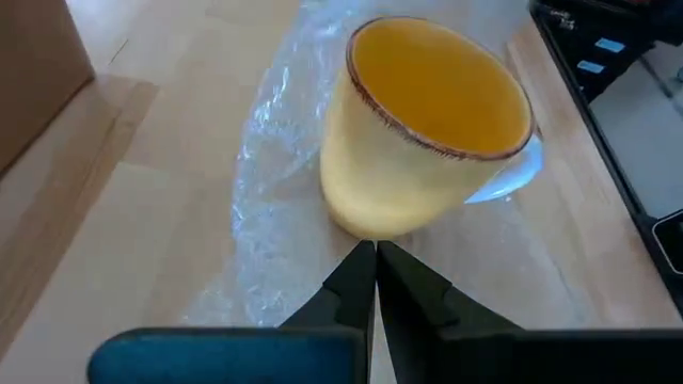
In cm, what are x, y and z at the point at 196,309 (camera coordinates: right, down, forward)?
(-7.2, 5.6, 16.8)

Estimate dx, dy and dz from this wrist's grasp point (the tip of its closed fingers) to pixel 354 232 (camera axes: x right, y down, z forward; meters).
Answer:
(-0.004, 0.002, 0.095)

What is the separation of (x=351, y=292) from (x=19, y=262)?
178 millimetres

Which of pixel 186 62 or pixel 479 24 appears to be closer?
pixel 186 62

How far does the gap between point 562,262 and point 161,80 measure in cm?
31.4

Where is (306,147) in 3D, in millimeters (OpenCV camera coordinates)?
(-26, -34, 243)

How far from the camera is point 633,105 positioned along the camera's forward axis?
1951 millimetres

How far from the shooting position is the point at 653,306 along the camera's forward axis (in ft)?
0.789

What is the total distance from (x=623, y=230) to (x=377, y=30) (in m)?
0.266

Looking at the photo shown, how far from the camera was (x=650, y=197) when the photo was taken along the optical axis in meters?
0.307

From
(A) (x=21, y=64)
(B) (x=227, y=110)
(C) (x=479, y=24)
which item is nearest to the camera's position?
(A) (x=21, y=64)

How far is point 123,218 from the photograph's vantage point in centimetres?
18.4

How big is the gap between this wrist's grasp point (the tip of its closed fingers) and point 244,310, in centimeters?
9.6

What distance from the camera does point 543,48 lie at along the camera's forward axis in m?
0.433

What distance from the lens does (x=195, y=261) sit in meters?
0.181

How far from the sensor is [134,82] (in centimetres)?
23.8

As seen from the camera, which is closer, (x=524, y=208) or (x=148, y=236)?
(x=148, y=236)

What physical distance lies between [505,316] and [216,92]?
9.71 inches

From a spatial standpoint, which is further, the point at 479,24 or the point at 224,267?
the point at 479,24

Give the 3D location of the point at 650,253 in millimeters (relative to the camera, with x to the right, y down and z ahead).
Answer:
(239, 45, 267)

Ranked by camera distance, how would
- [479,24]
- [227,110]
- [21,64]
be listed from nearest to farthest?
1. [21,64]
2. [227,110]
3. [479,24]

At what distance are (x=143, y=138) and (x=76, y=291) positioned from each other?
9.8 centimetres

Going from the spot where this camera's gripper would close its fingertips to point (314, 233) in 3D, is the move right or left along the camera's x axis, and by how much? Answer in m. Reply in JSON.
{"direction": "left", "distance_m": 0.028}

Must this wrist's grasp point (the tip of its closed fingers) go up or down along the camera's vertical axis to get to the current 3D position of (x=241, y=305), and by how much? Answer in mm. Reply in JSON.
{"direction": "down", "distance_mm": 37}

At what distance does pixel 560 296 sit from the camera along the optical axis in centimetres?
22.7

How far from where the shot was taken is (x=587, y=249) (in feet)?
0.841

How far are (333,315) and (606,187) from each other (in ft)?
1.113
